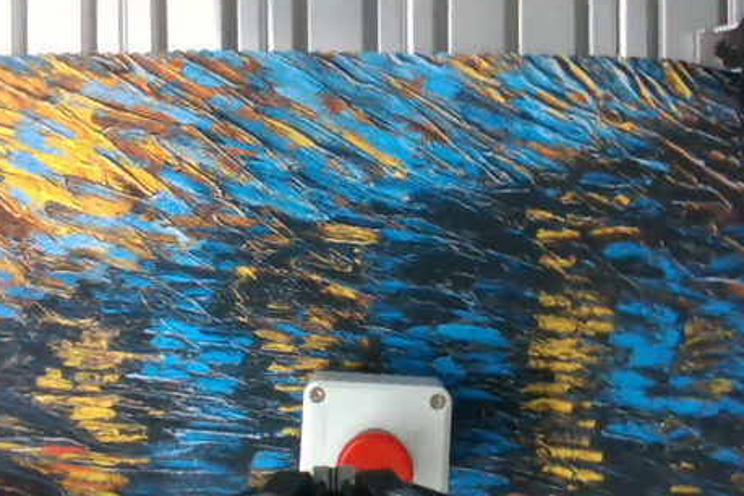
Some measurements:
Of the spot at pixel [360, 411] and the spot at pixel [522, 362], the spot at pixel [522, 362] is lower.
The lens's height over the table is 42 centimeters.
